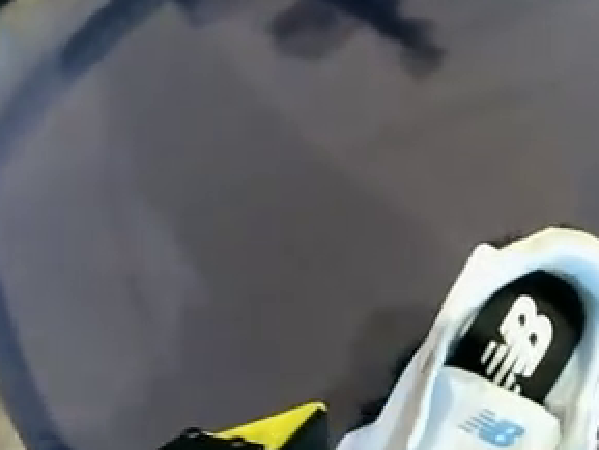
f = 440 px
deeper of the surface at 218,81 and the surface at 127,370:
the surface at 218,81
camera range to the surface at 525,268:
16.7 centimetres
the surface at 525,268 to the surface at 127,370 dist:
29.3 centimetres
